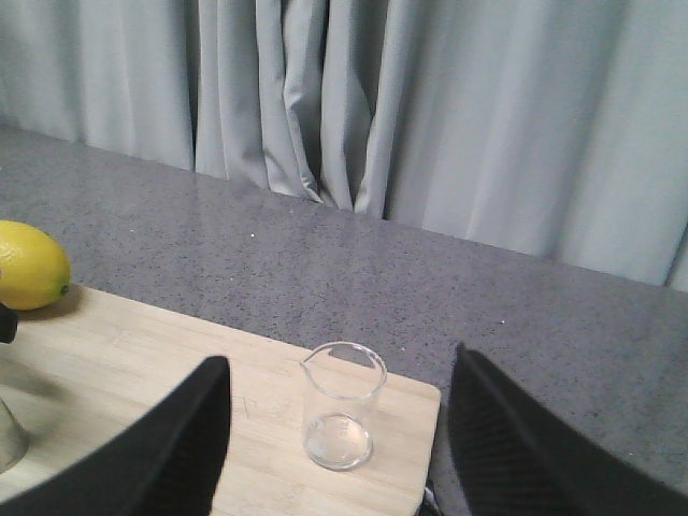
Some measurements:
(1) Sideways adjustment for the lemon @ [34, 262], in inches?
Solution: Something like 8.9 in left.
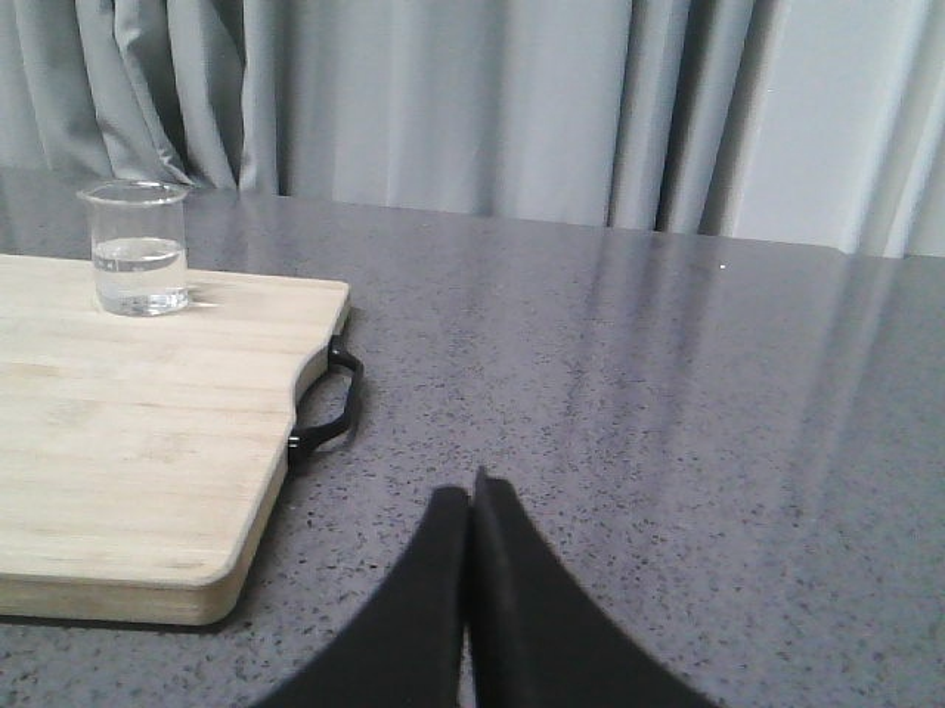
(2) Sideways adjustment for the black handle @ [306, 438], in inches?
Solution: Something like 2.6 in left.
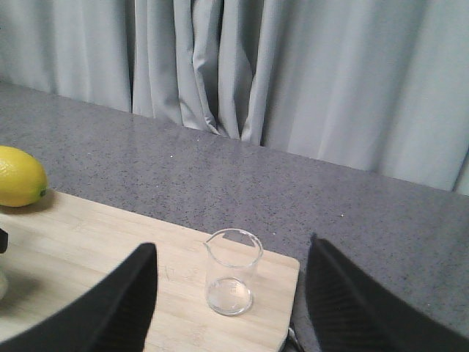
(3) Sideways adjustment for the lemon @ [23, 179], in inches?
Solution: Something like 8.9 in left.
